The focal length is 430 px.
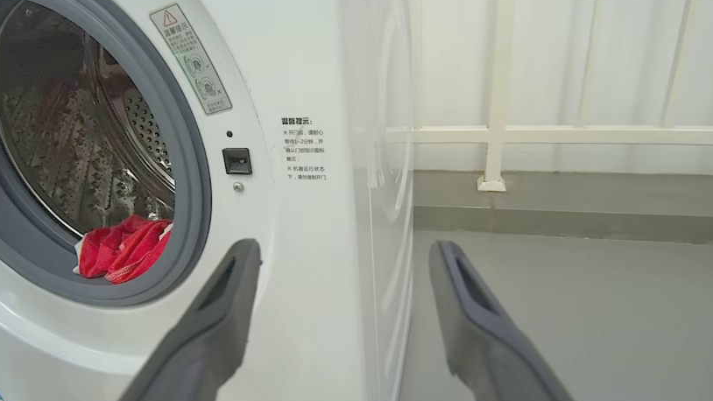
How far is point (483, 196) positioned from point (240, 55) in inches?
39.69

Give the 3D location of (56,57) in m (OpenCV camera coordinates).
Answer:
(-0.468, -0.224, 0.637)

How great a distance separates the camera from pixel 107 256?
0.460 m

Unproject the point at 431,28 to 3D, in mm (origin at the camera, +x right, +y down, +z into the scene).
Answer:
(195, -456, 1161)

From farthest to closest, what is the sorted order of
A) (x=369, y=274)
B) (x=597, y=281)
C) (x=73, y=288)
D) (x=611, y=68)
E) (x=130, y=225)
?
(x=611, y=68) → (x=597, y=281) → (x=130, y=225) → (x=73, y=288) → (x=369, y=274)

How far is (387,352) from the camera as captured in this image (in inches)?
20.18

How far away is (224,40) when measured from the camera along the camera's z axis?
0.278 m

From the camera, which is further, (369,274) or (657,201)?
(657,201)

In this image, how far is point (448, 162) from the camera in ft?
4.300

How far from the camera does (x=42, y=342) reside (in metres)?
0.470

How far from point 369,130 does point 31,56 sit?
56.7cm

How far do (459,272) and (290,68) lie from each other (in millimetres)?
219

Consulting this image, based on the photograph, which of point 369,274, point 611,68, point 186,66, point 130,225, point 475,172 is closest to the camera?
point 186,66

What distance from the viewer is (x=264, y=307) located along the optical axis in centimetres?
36.5

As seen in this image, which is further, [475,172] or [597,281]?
[475,172]

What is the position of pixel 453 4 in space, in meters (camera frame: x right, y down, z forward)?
(0.246, -0.504, 1.131)

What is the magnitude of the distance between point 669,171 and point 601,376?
788 mm

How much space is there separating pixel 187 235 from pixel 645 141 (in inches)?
46.00

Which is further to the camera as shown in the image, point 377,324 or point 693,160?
point 693,160

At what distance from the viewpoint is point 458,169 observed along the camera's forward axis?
1.320 metres

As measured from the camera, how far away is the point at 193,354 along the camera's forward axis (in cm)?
7.1

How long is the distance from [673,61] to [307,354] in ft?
3.784

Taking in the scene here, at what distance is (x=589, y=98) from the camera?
1.122m
